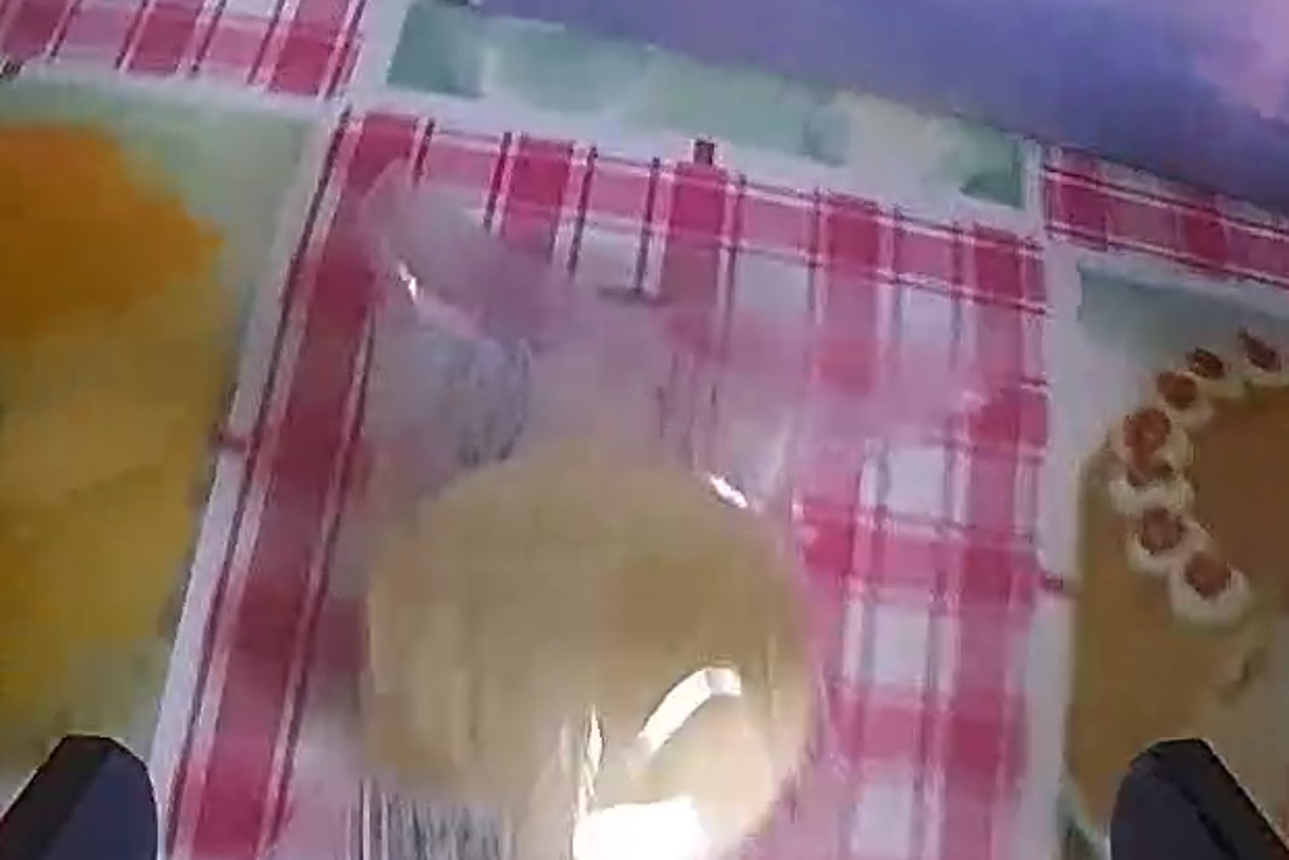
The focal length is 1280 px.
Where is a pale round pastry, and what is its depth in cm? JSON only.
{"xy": [590, 667], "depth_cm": 14.0}
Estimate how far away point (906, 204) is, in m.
0.214
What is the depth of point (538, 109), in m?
0.212
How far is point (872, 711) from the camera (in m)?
0.182
